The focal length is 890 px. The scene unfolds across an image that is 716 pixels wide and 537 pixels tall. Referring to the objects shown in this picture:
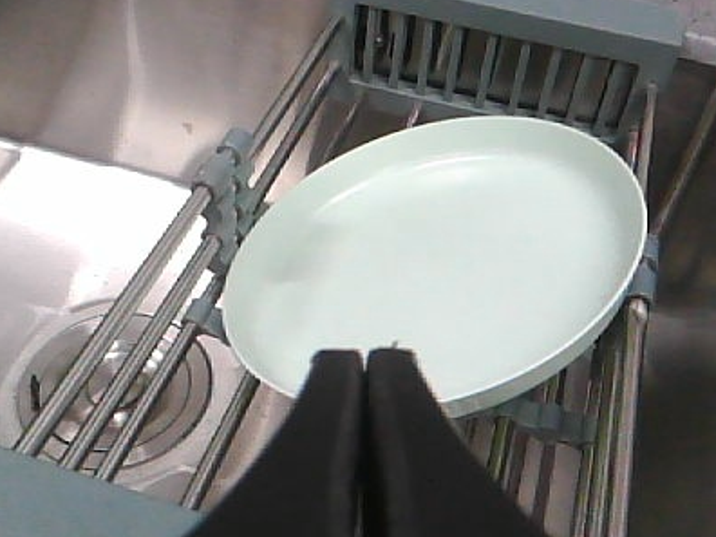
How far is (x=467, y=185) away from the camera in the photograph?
1.423 feet

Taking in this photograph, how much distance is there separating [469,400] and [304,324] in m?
0.102

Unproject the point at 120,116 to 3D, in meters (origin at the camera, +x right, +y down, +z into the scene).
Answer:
(-0.163, -0.105, 0.619)

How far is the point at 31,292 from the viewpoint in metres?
0.585

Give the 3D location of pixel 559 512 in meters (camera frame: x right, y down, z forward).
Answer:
(0.080, 0.096, 0.367)

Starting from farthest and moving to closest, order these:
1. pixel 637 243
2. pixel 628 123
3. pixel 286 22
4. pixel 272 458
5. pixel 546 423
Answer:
pixel 286 22 → pixel 628 123 → pixel 546 423 → pixel 637 243 → pixel 272 458

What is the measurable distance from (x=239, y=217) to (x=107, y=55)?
23.7 cm

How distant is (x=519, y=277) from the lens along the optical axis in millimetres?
379

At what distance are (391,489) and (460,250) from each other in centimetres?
32.3

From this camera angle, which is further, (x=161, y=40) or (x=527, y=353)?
(x=161, y=40)

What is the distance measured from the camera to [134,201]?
63.6 centimetres

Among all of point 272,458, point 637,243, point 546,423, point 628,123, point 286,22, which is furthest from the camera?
point 286,22

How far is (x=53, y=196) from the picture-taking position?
638 millimetres

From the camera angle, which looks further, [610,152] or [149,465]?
[149,465]

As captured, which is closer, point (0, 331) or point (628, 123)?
point (628, 123)

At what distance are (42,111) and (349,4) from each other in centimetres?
26.2

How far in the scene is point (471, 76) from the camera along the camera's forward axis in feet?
1.677

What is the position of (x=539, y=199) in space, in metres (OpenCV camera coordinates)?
(0.083, -0.031, 0.408)

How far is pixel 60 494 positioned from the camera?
0.254m

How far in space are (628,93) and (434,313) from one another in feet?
0.642

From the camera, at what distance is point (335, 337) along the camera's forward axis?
38.4 centimetres

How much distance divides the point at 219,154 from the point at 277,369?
96mm

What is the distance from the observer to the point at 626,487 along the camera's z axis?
0.286 metres
